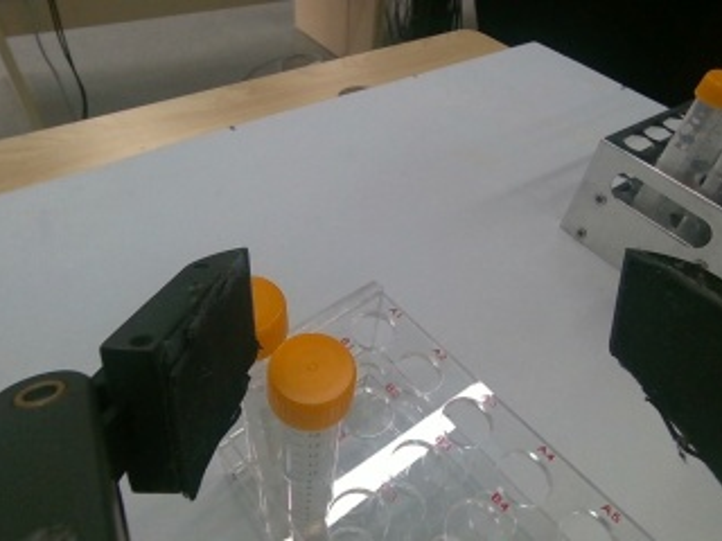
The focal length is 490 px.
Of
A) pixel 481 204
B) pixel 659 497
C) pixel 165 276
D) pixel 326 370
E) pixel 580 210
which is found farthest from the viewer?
pixel 481 204

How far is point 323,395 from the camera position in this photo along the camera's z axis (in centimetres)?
10.9

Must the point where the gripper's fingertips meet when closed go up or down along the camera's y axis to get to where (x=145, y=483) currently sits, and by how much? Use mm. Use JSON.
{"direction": "down", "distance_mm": 28}

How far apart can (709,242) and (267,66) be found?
77.18 inches

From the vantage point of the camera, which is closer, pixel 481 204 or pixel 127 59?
pixel 481 204

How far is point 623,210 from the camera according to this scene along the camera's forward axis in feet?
0.979

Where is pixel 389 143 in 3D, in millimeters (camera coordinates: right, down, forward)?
(24, -105, 403)

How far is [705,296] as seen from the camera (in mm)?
73

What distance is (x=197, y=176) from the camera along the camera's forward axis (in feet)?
1.154

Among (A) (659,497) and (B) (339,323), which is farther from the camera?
(A) (659,497)

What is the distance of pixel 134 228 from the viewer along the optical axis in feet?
1.024

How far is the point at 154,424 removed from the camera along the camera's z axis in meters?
0.066

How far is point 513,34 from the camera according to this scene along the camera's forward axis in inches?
52.19

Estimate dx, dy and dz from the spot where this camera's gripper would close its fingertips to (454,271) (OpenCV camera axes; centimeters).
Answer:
(4.4, -0.1, 19.6)

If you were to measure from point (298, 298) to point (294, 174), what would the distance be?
4.69 inches

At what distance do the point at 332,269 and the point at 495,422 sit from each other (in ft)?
0.524

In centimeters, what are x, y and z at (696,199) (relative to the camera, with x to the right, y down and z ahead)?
(18.6, -3.9, 26.2)

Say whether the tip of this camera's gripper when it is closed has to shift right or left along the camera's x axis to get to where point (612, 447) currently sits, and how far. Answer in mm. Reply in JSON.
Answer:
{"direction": "right", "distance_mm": 108}

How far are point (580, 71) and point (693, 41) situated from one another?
0.575 m

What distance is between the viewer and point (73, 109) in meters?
1.540

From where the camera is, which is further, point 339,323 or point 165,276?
point 165,276

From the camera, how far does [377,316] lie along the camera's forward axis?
19.0 cm

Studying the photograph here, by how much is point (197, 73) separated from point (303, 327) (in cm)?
195.2

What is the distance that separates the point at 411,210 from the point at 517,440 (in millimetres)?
210

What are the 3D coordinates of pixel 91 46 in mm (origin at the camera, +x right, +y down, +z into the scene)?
(-1061, -885, 1968)

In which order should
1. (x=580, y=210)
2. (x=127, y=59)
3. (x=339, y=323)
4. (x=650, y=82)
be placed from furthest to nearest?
(x=127, y=59), (x=650, y=82), (x=580, y=210), (x=339, y=323)

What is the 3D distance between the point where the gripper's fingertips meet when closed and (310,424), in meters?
0.042
